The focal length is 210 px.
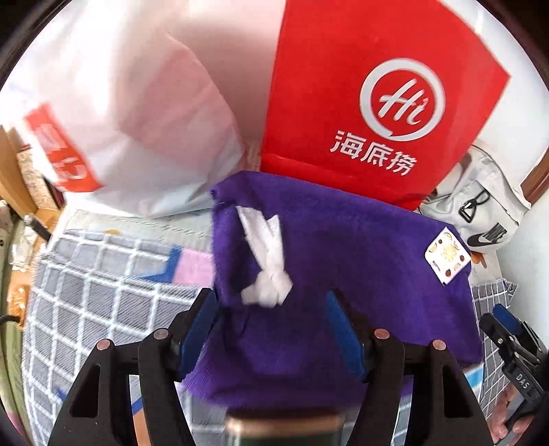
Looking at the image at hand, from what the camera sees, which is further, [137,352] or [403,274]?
[403,274]

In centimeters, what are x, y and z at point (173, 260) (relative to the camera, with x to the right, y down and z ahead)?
(-9.5, 2.2, 18.9)

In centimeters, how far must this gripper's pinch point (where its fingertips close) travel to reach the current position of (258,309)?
5.2

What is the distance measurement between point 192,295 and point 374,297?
0.601 feet

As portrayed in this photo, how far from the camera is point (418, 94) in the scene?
0.372ft

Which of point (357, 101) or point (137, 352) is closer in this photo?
point (137, 352)

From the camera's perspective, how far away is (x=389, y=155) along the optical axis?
179 millimetres

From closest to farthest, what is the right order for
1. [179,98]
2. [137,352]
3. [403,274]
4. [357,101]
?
1. [137,352]
2. [179,98]
3. [357,101]
4. [403,274]

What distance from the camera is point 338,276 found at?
205 mm

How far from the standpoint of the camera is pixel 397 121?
0.144 m

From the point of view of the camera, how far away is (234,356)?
14.5 cm

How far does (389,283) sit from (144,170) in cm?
26.4

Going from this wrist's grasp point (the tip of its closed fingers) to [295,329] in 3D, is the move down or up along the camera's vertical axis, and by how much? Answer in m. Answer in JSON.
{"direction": "down", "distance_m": 0.044}

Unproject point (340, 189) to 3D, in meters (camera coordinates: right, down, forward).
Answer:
(0.080, -0.056, 0.231)

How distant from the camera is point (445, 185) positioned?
22.3 cm

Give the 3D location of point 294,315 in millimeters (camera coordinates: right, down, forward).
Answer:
(20, 69, 178)

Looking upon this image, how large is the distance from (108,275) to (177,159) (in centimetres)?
13.8

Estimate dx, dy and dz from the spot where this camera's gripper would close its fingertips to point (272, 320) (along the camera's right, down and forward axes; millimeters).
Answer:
(2, 36, 42)

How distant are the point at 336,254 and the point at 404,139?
141mm

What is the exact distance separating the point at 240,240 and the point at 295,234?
0.064 meters

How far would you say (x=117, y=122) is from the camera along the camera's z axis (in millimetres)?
79

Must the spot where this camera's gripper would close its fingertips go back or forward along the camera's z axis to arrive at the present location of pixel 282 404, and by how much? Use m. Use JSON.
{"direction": "back", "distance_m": 0.019}

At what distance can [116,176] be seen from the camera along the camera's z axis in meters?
0.117

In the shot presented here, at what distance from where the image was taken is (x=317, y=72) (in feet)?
0.405

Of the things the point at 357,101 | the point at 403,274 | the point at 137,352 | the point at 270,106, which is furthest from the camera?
the point at 403,274

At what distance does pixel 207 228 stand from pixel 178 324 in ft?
0.476
